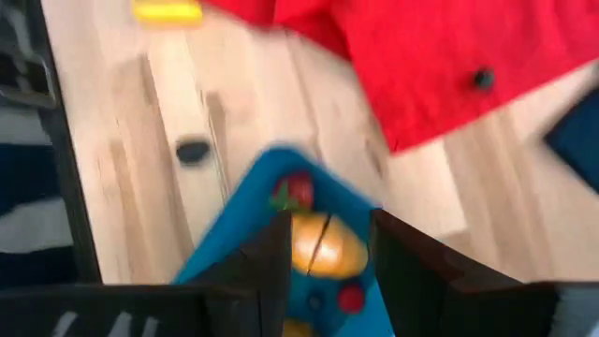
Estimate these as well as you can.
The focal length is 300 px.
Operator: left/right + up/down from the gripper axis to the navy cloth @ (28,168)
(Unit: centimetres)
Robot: left 27.7 centimetres and down 4.4 centimetres
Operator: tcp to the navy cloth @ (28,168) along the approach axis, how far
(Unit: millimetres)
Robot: ~173 millimetres
